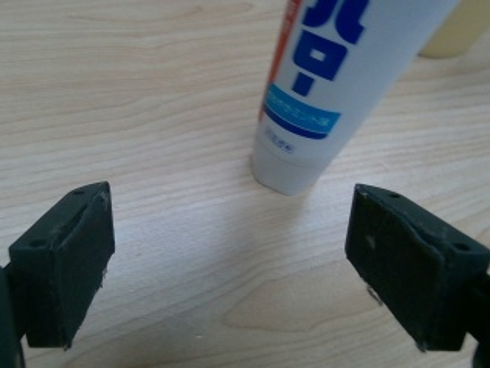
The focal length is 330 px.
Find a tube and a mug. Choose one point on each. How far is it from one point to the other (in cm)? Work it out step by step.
Tube: pixel (325, 85), depth ≈ 11.0 cm
Mug: pixel (464, 25), depth ≈ 21.8 cm
Offset across the image ≈ 15.2 cm
Depth offset = 21.8 − 11.0 = 10.8 cm
Straight-line distance = √(offset across the image² + depth offset²) = √(15.2² + 10.8²) = 18.6 cm
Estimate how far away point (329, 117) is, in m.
0.119
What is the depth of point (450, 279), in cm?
6.3
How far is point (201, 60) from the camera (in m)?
0.220
